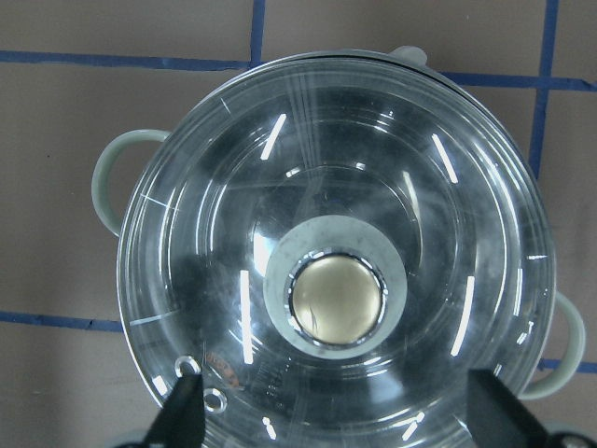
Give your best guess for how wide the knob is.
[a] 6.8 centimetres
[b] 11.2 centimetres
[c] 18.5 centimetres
a
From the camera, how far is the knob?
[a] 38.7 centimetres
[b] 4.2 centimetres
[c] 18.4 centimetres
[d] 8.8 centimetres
c
